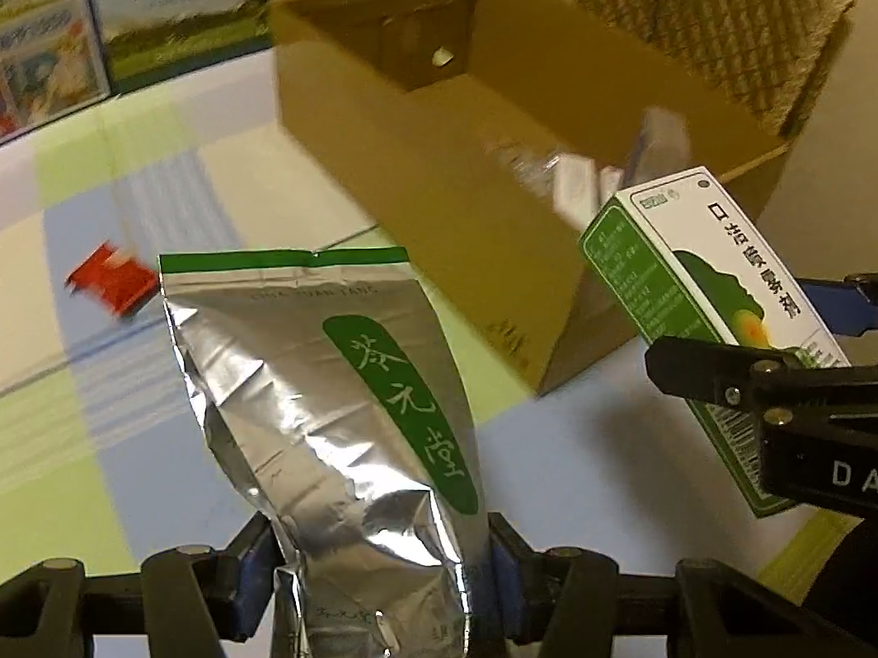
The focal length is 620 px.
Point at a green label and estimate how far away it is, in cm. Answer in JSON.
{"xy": [362, 341], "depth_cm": 14.9}
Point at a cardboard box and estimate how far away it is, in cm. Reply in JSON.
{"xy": [444, 77], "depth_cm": 56.6}
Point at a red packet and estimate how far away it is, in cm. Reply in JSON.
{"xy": [110, 273], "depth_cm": 39.4}
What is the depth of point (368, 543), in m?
0.123
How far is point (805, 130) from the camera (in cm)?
68.6
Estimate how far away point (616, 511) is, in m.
0.324
